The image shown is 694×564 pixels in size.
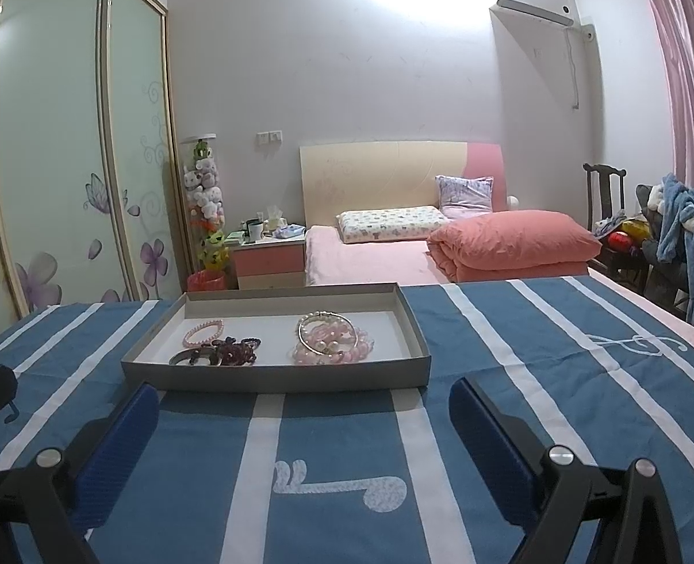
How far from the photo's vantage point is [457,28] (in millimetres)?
2045

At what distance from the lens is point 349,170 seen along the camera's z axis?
7.435ft

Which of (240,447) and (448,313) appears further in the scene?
(448,313)

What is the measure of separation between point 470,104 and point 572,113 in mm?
1050

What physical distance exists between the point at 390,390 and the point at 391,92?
233.7cm

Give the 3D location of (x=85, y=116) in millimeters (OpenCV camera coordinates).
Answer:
(-1141, -758, 1133)

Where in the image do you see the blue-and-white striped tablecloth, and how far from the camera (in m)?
[507, 371], 0.345 m

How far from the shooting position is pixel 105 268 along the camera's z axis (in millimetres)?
1348

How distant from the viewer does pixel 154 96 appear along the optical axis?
70.36 inches

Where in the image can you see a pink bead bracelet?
(204, 332)

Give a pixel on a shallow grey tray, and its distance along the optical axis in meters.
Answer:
(276,377), 0.321 meters

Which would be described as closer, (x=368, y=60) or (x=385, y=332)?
(x=385, y=332)

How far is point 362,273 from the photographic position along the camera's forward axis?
61.03 inches

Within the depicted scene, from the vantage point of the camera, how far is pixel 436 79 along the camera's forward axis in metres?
2.169

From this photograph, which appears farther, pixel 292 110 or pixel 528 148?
pixel 528 148

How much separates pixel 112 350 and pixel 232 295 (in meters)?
0.199

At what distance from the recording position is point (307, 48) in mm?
2022

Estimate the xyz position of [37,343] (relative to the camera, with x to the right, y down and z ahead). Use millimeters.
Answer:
(-498, 101, 404)

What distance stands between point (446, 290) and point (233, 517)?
46.5cm

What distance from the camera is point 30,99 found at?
745 mm
